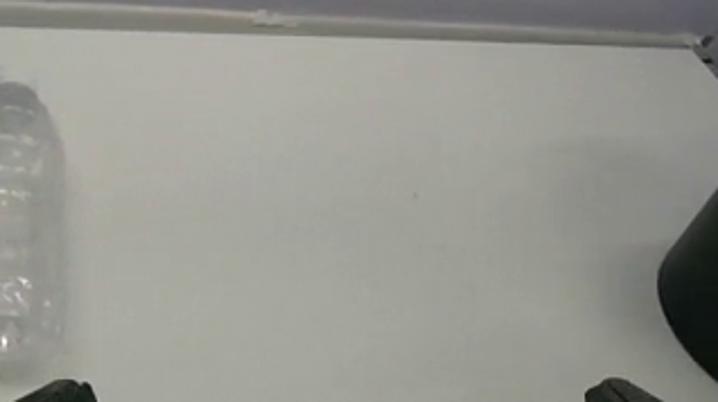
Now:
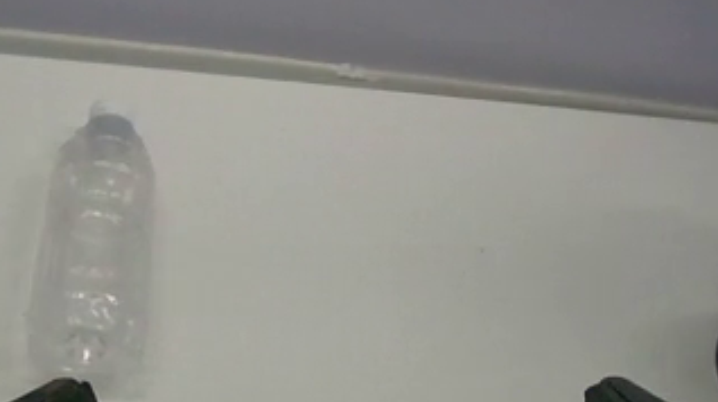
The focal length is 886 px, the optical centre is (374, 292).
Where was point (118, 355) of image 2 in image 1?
[37, 340]
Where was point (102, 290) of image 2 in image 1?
[14, 273]
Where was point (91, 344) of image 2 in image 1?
[8, 330]
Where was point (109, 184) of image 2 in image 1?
[14, 157]
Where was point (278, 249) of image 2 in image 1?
[203, 212]
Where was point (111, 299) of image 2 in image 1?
[24, 282]
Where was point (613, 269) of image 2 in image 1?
[549, 206]
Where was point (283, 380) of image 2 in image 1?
[217, 349]
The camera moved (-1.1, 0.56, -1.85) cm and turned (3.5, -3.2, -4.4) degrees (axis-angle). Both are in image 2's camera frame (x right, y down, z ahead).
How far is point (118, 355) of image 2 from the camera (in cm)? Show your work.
Match in image 1: (37, 340)
Lens distortion: small
Corrected for the turn = (37, 340) rotated by (-3.5, 3.2, 4.4) degrees = (87, 369)
Parallax in x = 87 − 118 = -31 px
Pixels from centre = 87 − 374 = -287 px
Depth = (focal length × move right − pixels from centre × move ahead) ÷ parallax = (886 × (-1.1) − (-287) × (-1.85)) ÷ (-31) = (-974.6 − 530.95) ÷ (-31) = -1505.55 ÷ (-31) = 48.6 cm
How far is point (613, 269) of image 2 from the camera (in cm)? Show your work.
Match in image 1: (549, 206)
Lens distortion: small
Corrected for the turn = (549, 206) rotated by (-3.5, 3.2, 4.4) degrees = (604, 275)
Parallax in x = 604 − 613 = -9 px, too small to triangulate
Depth ≈ 71.7 cm
